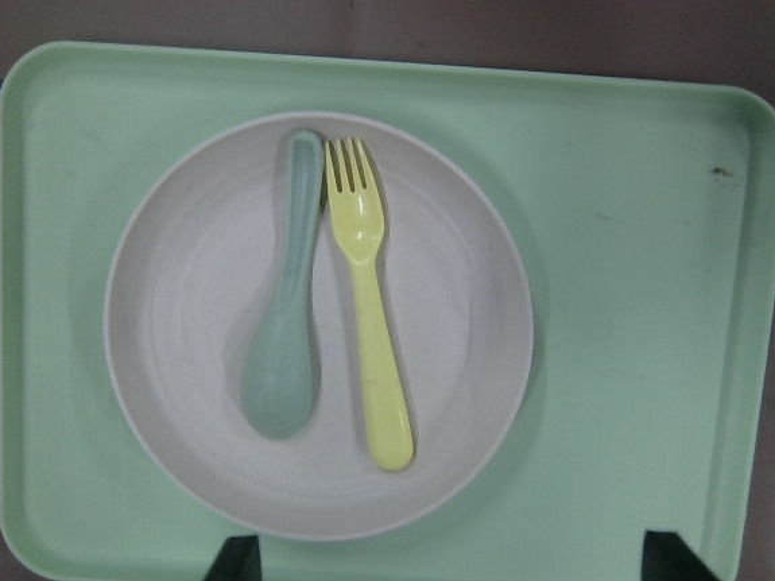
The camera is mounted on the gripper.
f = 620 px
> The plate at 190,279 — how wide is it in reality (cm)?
Edge to edge, the plate at 190,279 spans 20.5 cm.
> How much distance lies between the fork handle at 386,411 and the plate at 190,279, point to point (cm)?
The real-world distance between the fork handle at 386,411 and the plate at 190,279 is approximately 11.8 cm.
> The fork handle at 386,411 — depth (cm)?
The distance between the lens and the fork handle at 386,411 is 31.0 cm.
